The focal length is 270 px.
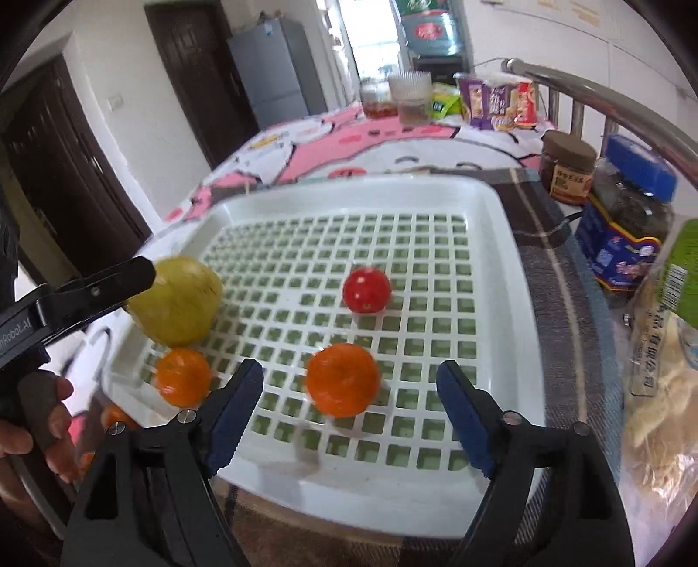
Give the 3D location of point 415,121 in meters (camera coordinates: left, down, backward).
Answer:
(-0.135, -0.335, -0.439)

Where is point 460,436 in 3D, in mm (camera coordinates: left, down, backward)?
(-40, 51, -78)

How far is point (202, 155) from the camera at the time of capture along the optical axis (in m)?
1.568

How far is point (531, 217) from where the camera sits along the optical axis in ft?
0.687

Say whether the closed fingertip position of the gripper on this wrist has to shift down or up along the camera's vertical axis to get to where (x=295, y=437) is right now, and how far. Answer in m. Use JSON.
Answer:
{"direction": "down", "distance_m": 0.044}

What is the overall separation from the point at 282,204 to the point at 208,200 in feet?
0.825

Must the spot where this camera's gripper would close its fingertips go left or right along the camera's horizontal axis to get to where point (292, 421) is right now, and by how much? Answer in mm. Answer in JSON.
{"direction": "left", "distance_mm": 32}

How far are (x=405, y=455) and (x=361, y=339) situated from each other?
75mm

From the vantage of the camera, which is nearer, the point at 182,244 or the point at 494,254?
the point at 494,254

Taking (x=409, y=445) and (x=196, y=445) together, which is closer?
(x=196, y=445)

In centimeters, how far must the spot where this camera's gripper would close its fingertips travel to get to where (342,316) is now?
5.3

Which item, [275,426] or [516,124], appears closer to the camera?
[275,426]

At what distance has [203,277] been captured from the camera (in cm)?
16.6

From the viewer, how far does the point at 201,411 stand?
72mm

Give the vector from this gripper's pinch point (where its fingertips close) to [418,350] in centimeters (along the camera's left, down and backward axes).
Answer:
(-4.0, -0.2, -2.0)

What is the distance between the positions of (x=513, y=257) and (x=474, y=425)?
0.118 meters

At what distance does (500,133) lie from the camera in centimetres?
36.6

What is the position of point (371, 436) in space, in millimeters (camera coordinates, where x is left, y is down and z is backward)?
(-13, 75, -123)

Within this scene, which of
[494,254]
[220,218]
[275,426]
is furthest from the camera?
[220,218]

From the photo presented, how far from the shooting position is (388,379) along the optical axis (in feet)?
0.467

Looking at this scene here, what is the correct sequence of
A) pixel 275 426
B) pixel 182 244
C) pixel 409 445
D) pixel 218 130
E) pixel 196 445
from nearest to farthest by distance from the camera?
1. pixel 196 445
2. pixel 409 445
3. pixel 275 426
4. pixel 182 244
5. pixel 218 130

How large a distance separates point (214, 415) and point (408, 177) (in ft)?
0.781

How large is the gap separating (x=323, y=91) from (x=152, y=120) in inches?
68.09

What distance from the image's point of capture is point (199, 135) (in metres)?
1.499

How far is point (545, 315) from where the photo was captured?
14.9 cm

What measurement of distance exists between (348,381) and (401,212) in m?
0.173

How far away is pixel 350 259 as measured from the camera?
211 mm
